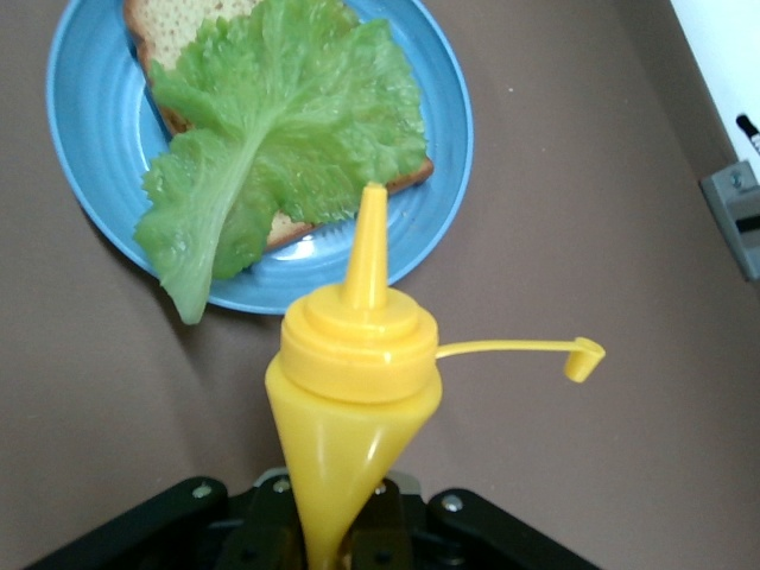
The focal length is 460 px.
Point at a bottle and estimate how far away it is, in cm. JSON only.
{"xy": [353, 380], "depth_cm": 9.8}
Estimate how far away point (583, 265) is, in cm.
29.1
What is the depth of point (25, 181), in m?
0.21
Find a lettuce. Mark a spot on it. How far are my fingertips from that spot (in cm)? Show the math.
Where the fingertips would meet: pixel (352, 454), depth: about 16.4 cm
Lettuce: pixel (284, 132), depth: about 20.0 cm
Ahead = object depth - fingertip depth = 20.0 - 16.4 = 3.6 cm
Right of the fingertips: about -3.2 cm
Down from the fingertips: about -12.7 cm
Distance = sqrt(ahead^2 + right^2 + down^2) = sqrt(3.6^2 + (-3.2)^2 + (-12.7)^2) = 13.6 cm
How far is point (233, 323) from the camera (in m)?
0.23
